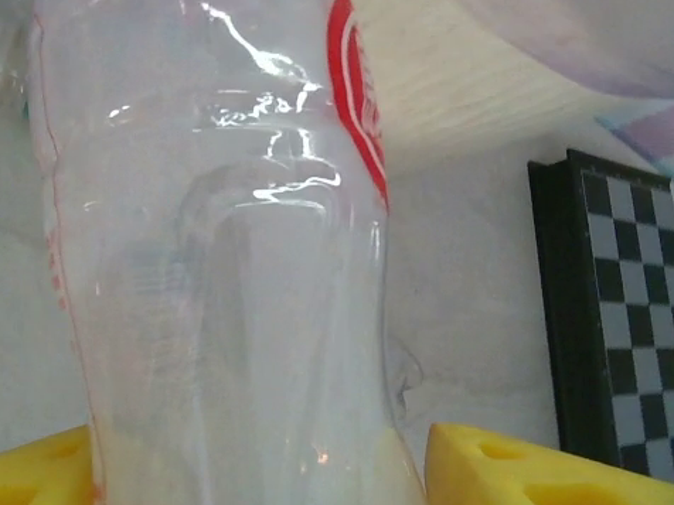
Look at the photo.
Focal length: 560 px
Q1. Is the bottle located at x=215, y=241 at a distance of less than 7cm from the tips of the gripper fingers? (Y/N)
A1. Y

